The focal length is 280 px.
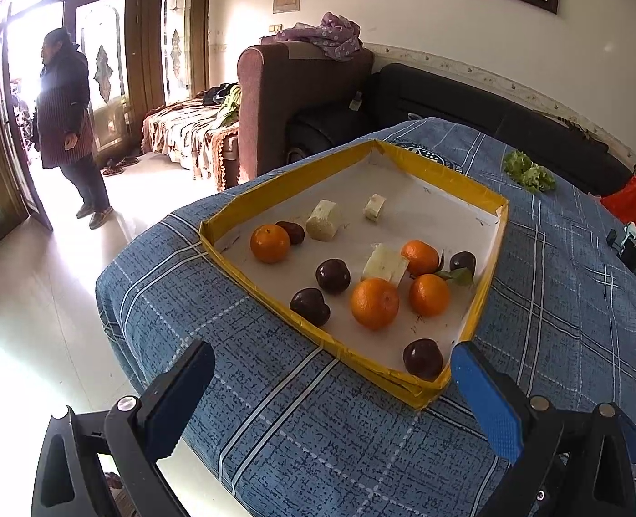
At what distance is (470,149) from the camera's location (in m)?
0.541

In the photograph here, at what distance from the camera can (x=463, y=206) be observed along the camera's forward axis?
0.354 metres

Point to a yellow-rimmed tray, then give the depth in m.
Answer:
(473, 309), 0.191 m

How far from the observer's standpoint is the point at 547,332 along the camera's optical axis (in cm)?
20.8

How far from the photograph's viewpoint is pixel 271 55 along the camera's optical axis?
3.357 feet

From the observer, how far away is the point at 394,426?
14.9cm

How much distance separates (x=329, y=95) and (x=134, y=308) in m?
1.568

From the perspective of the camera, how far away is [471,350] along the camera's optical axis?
3.56 inches

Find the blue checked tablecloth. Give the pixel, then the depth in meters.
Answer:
[334, 446], 0.135 meters

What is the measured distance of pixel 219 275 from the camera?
0.232m

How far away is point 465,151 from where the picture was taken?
0.521m

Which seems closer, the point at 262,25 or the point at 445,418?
the point at 445,418

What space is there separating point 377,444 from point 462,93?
1.698 meters

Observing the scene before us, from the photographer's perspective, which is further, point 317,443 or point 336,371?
point 336,371

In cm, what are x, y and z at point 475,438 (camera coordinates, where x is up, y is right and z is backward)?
(-12.4, 10.6, -14.0)

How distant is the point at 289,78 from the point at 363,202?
3.906 feet

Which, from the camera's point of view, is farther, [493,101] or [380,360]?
[493,101]

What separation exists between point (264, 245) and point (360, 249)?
94mm

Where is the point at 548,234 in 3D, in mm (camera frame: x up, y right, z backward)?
(39, 365, -331)

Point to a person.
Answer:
(66, 122)
